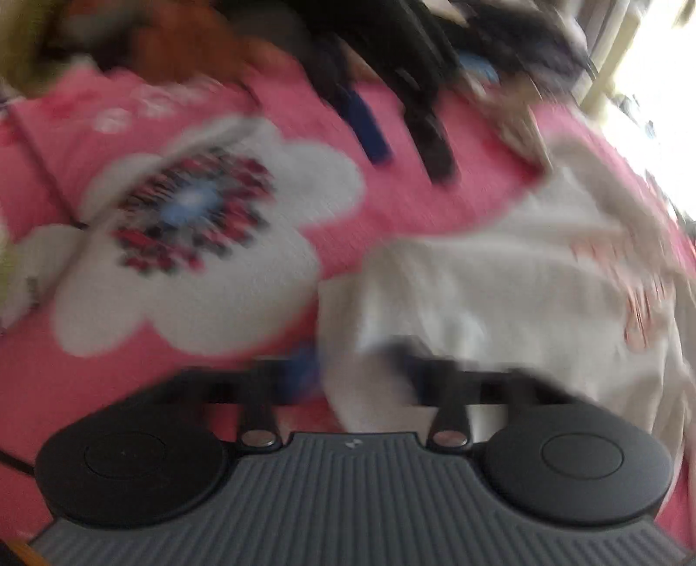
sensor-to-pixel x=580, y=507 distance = 0.033 m
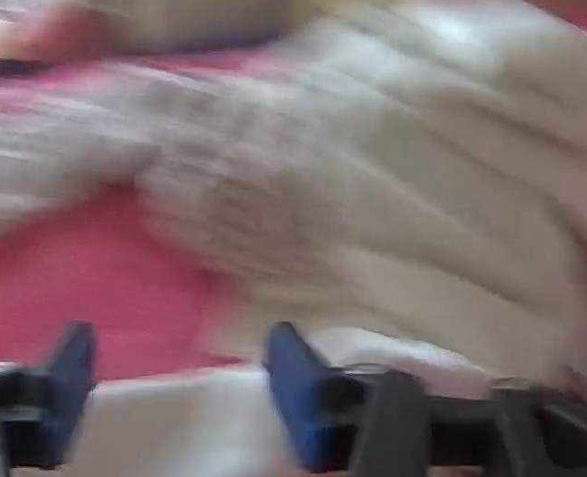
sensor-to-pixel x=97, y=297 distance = 0.449 m
